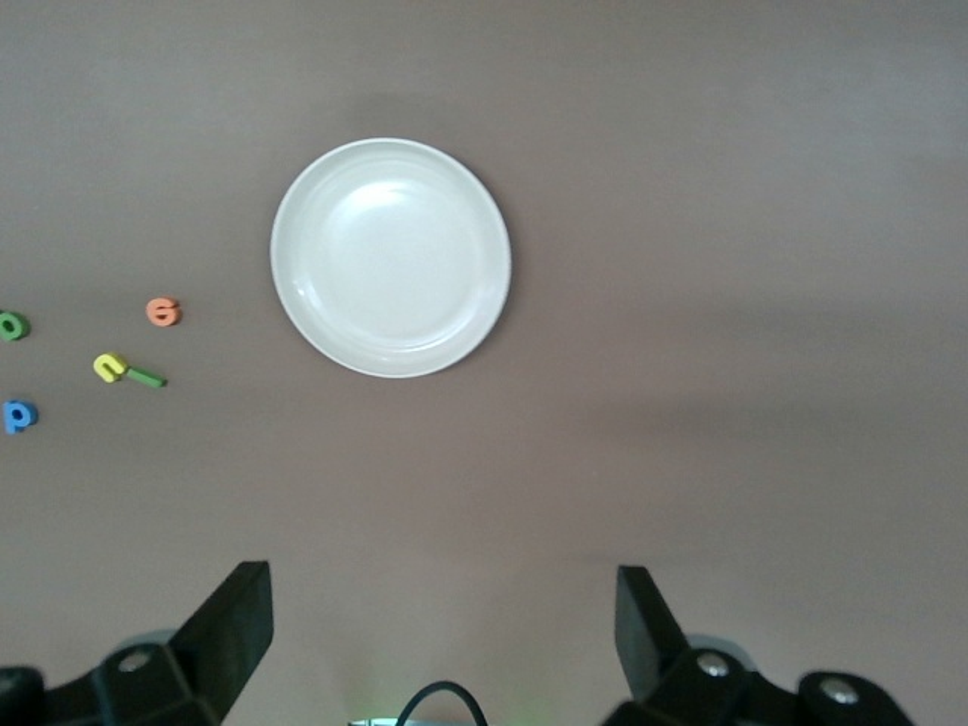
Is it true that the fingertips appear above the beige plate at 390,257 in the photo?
No.

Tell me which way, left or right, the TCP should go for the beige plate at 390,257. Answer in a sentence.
I'd say left.

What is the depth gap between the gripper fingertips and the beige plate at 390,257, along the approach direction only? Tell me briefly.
Still 0.357 meters.

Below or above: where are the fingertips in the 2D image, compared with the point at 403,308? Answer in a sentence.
In the 2D image, the fingertips are below the point at 403,308.

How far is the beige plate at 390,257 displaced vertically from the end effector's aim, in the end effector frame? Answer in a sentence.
Offset is 0.112 meters up.

